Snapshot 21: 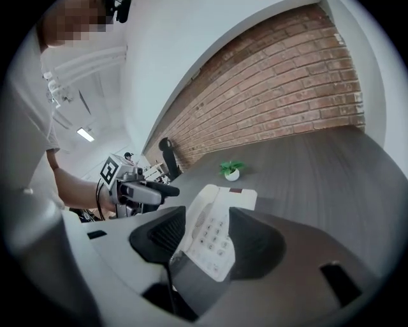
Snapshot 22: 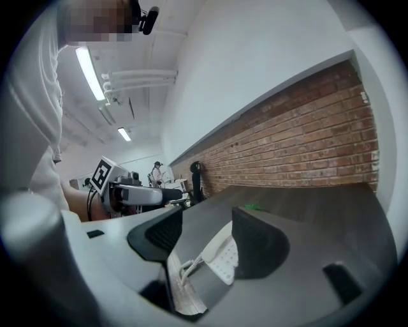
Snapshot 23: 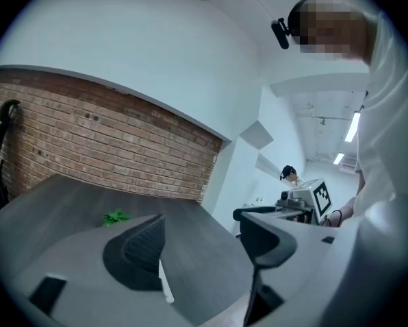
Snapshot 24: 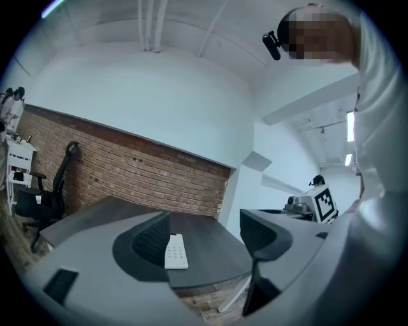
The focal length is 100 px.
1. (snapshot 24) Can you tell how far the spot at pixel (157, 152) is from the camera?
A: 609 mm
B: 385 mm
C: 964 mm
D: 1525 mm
C
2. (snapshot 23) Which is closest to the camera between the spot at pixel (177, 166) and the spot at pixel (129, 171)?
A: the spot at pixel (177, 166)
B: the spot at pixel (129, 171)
B
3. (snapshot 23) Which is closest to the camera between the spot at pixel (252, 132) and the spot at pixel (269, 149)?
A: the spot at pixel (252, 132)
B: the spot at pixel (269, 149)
A
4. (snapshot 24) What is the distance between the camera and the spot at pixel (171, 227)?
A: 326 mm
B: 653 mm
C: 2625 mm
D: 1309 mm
B
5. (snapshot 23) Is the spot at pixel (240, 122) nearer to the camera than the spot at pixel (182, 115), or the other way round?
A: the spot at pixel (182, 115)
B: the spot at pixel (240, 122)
A
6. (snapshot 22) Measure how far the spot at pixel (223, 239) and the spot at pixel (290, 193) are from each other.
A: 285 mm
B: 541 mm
B
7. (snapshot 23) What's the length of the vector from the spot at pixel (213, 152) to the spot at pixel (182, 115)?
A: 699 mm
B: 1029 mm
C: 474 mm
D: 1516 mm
C
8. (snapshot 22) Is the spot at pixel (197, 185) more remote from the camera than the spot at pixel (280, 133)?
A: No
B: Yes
B
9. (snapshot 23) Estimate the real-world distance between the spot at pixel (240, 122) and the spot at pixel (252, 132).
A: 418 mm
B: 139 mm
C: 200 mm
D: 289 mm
B
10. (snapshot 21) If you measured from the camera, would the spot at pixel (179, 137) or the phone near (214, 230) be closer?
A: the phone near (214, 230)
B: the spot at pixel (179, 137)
A
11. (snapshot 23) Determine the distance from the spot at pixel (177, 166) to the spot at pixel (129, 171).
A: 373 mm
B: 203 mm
A
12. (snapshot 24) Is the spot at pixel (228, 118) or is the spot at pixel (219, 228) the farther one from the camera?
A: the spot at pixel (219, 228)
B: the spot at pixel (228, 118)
B
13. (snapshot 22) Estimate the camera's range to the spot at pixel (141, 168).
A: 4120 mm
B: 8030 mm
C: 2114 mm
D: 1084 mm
A
